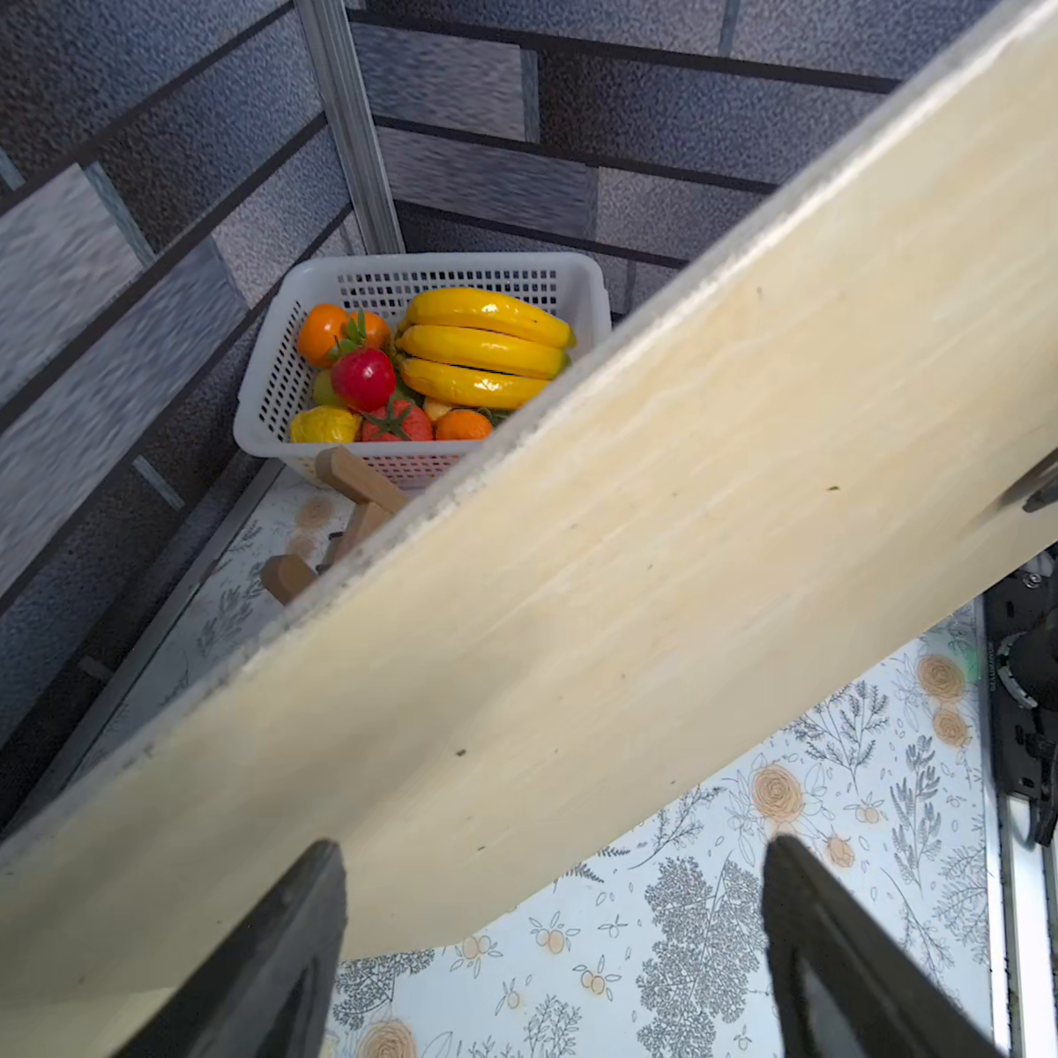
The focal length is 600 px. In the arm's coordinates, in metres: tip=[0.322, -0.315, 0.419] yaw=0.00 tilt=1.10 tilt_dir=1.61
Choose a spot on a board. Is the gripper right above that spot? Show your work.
Board: pixel (746, 501)
Spot straight below the gripper: (585, 956)
Error right in the image ~ 0.047 m
Error up in the image ~ 0.073 m
Image right, in the arm's axes = (cos(yaw), sin(yaw)) = (cos(0.00), sin(0.00)) = (1.000, 0.000)
Image up, in the arm's axes = (-sin(yaw), cos(yaw)) = (0.000, 1.000)
Move = error right * image right + error up * image up = 0.047 * (1.000, 0.000) + 0.073 * (0.000, 1.000) = (0.047, 0.073) m
Goal = tip + move = (0.322, -0.315) + (0.047, 0.073) = (0.369, -0.242) m
Length of the move = sqrt(0.047**2 + 0.073**2) = 0.087 m
Lined up (within 0.02 m)? 0.087 >= 0.02, so no
